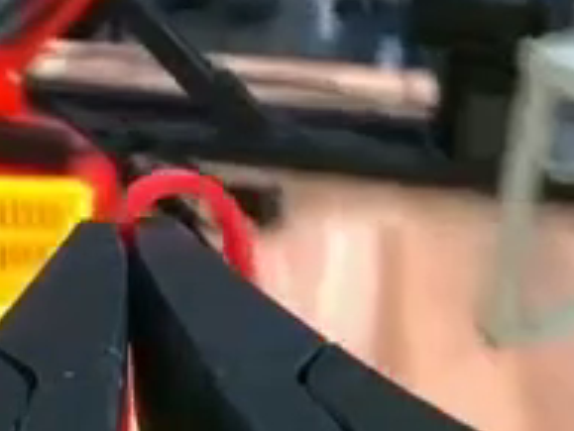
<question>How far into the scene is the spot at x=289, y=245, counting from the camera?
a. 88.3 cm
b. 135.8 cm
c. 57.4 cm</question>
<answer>c</answer>
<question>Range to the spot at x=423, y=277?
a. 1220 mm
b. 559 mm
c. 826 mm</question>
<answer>b</answer>
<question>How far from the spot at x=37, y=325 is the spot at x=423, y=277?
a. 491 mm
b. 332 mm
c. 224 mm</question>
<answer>a</answer>
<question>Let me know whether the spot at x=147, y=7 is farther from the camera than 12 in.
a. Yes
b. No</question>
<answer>a</answer>
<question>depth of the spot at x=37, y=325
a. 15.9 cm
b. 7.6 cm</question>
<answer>b</answer>
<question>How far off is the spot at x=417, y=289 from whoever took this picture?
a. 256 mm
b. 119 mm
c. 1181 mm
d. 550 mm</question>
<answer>d</answer>
